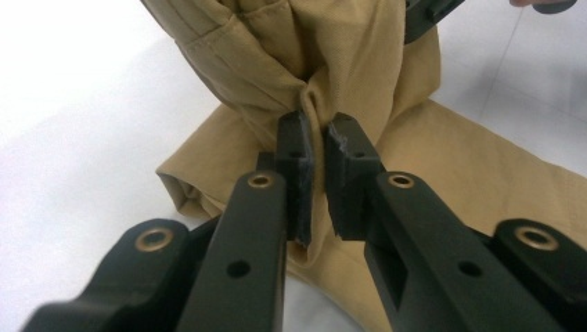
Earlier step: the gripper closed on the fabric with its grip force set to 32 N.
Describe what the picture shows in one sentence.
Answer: Dark gripper jaws pinch a fold of tan fabric above a white surface, with part of another dark object near the top right.
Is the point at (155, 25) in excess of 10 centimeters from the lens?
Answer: Yes
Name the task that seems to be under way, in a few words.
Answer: Handling or folding a cloth
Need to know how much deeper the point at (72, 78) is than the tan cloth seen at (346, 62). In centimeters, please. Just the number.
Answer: 10
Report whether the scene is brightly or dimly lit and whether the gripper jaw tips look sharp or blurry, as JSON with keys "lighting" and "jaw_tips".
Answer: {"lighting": "bright", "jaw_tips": "blurry"}
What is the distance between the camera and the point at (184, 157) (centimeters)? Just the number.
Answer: 14
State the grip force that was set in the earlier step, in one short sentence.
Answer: The grip force was set to 32 N.
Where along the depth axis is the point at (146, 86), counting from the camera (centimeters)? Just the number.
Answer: 20
